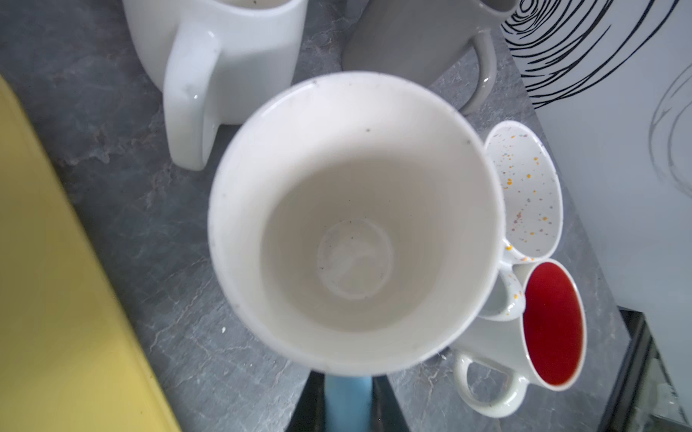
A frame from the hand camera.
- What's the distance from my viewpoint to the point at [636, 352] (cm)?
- The depth is 39.7 cm.
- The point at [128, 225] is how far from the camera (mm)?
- The depth is 148 mm.
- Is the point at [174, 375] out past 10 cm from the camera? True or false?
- True.
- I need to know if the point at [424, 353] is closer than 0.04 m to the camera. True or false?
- False.
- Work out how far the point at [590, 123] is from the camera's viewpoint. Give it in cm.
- I'd estimate 38.6 cm.
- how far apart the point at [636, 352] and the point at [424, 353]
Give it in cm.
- 58.0 cm or so.
